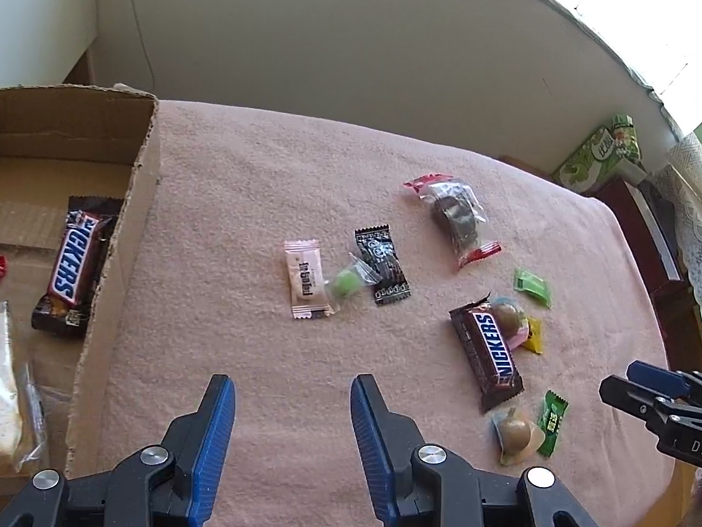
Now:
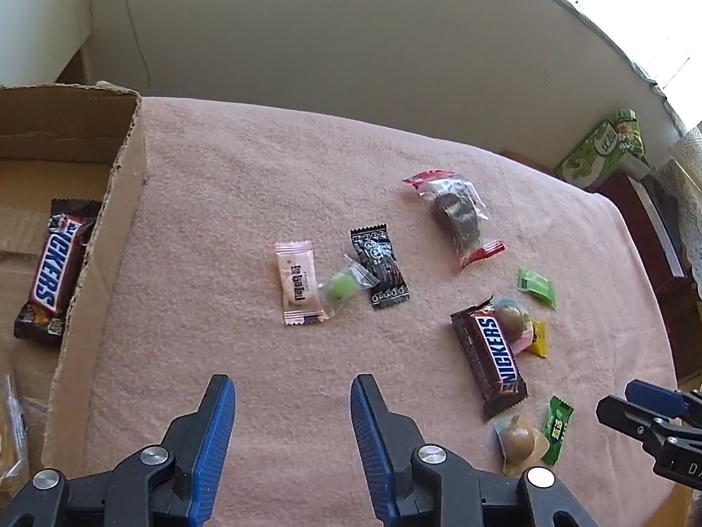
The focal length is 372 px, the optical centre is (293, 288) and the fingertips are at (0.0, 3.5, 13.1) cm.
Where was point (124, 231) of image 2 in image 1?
[140, 228]
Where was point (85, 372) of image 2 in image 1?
[103, 361]
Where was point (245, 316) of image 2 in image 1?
[255, 310]
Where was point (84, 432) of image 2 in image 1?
[100, 420]
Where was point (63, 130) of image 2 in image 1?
[79, 130]
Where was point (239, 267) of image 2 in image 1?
[250, 263]
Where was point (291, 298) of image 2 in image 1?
[299, 294]
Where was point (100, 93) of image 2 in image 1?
[117, 95]
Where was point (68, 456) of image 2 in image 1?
[87, 441]
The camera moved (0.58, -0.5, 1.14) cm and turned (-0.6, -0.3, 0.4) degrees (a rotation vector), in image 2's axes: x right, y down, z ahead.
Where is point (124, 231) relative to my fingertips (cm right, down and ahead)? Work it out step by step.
Same point in image 1: (140, 228)
Lens distortion: too large to triangulate
Estimated depth: about 18.9 cm
Right of the camera: about -9.3 cm
Down from the camera: about -3.2 cm
Offset = (right, down, depth) - fingertips = (-9.3, -3.2, 18.9) - (0.0, 3.5, 13.1) = (-9.3, -6.7, 5.8) cm
Between the fingers? no
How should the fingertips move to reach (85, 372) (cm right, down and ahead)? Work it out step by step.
Same point in image 1: (103, 361)
Lens distortion: too large to triangulate
Estimated depth: about 14.5 cm
Right of the camera: about -9.3 cm
Down from the camera: about 3.7 cm
Offset = (right, down, depth) - fingertips = (-9.3, 3.7, 14.5) - (0.0, 3.5, 13.1) = (-9.3, 0.2, 1.4) cm
Between the fingers? no
